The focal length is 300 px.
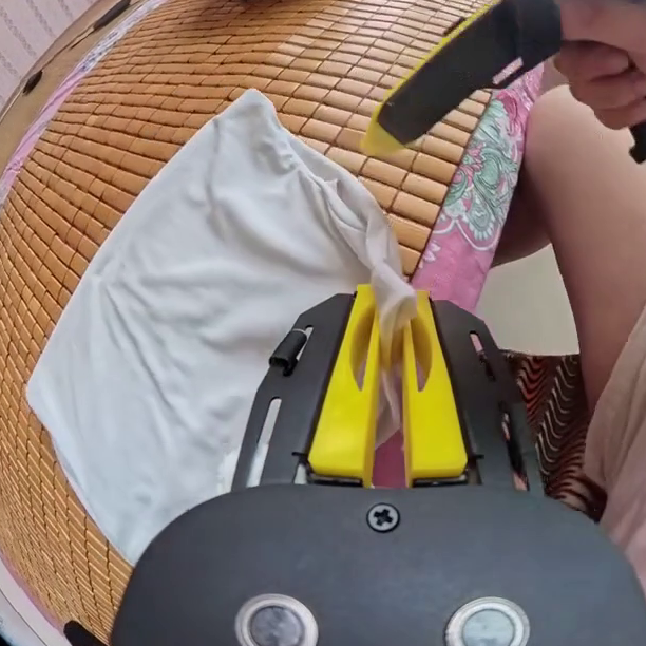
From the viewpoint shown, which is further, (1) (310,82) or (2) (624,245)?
(1) (310,82)

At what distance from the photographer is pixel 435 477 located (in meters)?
0.061

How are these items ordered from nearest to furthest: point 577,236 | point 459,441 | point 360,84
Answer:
point 459,441
point 577,236
point 360,84

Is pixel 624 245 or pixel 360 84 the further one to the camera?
pixel 360 84

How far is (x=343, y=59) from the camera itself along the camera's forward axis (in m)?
0.279

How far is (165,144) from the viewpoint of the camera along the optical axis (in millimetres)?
313

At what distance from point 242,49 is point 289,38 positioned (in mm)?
76

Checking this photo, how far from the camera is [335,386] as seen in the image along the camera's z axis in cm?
8.3

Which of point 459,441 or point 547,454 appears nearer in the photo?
point 459,441

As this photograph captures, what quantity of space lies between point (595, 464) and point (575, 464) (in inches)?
1.16

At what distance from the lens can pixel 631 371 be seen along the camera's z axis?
143 mm

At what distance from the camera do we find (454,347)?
3.37 inches

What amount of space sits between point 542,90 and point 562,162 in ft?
0.592

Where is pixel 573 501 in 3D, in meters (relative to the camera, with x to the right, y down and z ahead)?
(0.224, 0.187, 0.190)

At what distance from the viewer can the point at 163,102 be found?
1.100 feet

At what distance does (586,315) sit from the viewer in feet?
0.653

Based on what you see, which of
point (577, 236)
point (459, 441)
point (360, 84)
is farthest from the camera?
point (360, 84)

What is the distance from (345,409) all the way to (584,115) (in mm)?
359

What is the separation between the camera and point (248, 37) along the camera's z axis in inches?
12.85

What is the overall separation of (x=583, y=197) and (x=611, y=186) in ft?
0.105

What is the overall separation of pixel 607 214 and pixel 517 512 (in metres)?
0.269

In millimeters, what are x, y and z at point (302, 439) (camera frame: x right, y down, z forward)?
(-6, 28, 71)

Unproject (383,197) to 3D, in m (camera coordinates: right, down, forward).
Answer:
(0.051, -0.111, 0.245)
